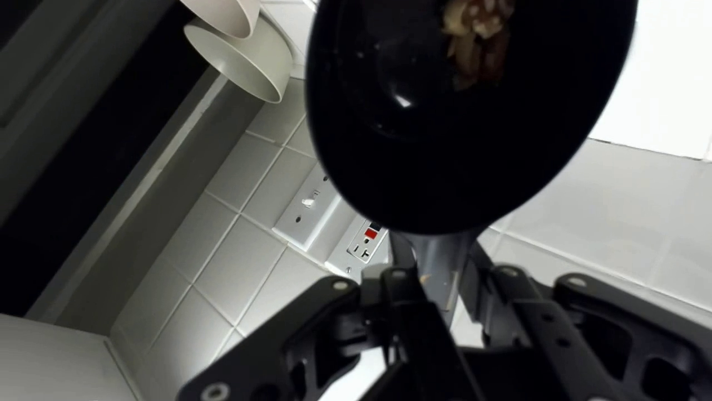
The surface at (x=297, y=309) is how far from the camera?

10.8 cm

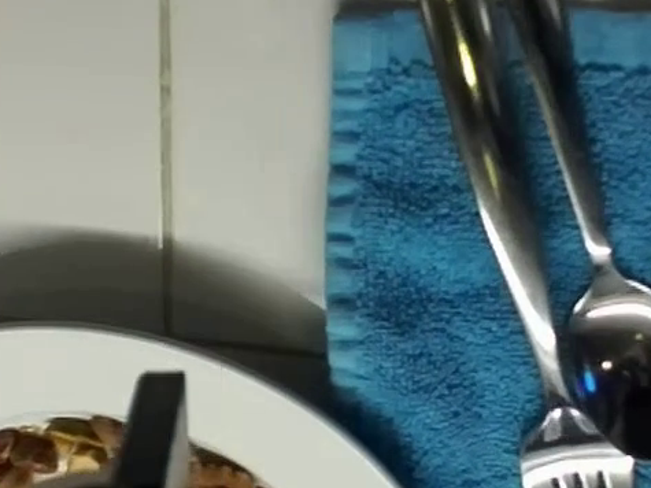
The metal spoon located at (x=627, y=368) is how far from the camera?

25.0 cm

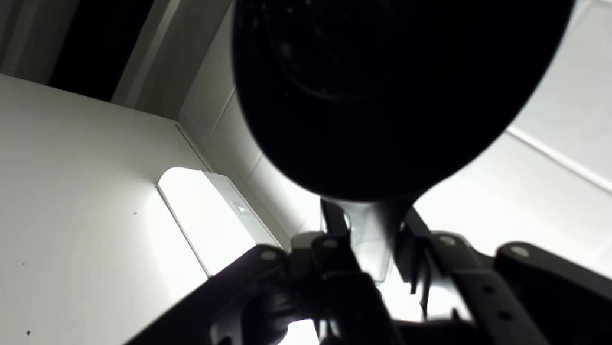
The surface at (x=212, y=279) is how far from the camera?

10.7 cm

